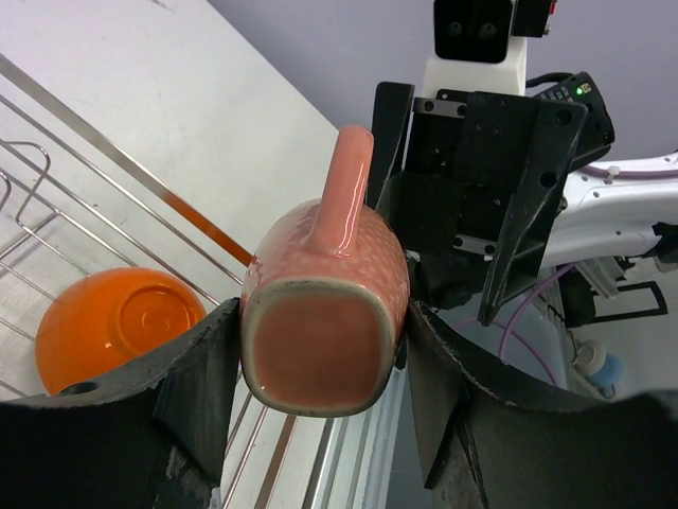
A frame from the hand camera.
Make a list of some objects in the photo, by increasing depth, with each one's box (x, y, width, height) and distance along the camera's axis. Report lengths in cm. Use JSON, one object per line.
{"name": "orange bowl", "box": [36, 267, 170, 127], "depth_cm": 25.8}
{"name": "metal wire dish rack", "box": [0, 55, 405, 454], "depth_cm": 35.0}

